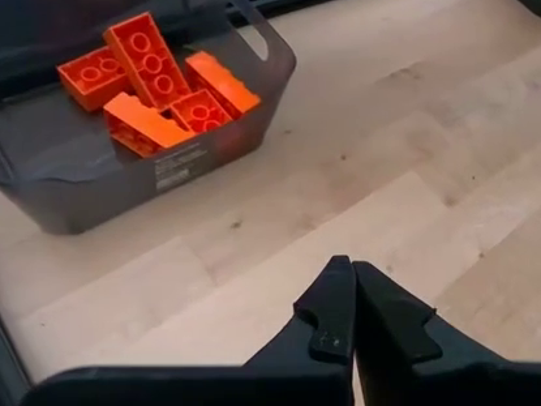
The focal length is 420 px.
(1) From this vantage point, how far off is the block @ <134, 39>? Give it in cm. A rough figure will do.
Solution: 30
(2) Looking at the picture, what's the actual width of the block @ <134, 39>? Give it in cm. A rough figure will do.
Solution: 4
